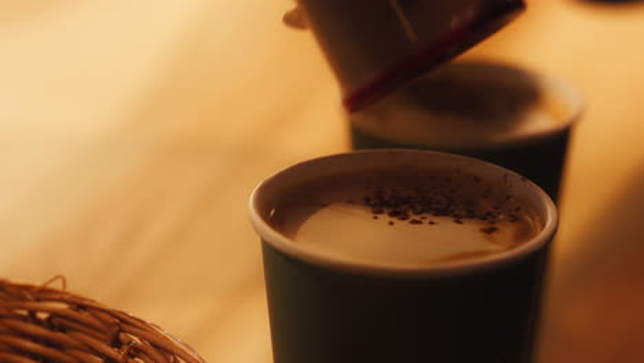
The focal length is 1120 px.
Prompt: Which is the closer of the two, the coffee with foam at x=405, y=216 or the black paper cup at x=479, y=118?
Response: the coffee with foam

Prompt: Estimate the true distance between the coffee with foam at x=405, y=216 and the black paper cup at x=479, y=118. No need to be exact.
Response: Roughly 9 centimeters.

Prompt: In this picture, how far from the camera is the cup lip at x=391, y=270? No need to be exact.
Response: The camera is 28 centimeters from the cup lip at x=391, y=270.

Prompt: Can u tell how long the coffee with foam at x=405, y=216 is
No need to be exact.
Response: About 8 centimeters.

